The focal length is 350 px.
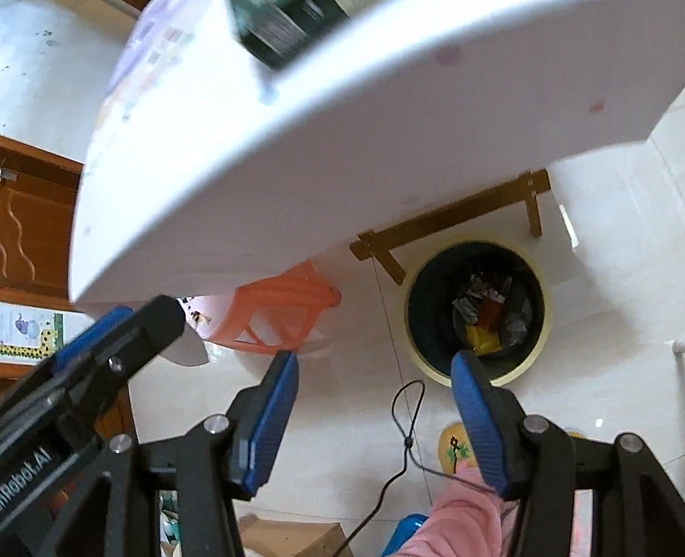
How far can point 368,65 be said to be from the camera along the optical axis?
0.121 m

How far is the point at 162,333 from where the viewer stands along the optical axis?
12.2 cm

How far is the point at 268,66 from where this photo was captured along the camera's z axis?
0.507 ft

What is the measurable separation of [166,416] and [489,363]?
4.340 feet

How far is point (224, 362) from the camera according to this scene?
1.090 m

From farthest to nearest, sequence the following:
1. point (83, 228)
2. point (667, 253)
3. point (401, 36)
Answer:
point (667, 253) → point (83, 228) → point (401, 36)

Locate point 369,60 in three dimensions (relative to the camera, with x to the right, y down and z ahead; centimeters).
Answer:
(0.9, -8.9, 12.0)

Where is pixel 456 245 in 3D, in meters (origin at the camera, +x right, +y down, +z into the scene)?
(0.178, -0.051, 0.515)

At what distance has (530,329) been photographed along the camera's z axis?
1.902 ft

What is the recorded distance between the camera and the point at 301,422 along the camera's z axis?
2.956 feet

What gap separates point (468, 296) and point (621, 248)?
0.360 m

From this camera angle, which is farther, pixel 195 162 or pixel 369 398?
pixel 369 398

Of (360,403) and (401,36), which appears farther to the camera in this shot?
(360,403)

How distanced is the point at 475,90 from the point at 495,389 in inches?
5.11

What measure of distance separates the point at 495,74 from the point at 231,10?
14.4 cm

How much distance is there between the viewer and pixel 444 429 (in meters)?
0.682

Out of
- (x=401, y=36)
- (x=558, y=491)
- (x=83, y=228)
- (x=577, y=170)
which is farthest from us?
(x=577, y=170)

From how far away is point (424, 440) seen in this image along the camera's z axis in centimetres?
71.7

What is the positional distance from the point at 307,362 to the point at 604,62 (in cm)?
90.2

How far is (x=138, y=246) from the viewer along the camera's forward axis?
22.1 centimetres

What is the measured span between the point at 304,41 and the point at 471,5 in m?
0.082

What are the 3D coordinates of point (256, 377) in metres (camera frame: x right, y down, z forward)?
(-0.269, 0.306, 1.005)

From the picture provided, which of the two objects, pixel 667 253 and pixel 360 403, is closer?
pixel 667 253
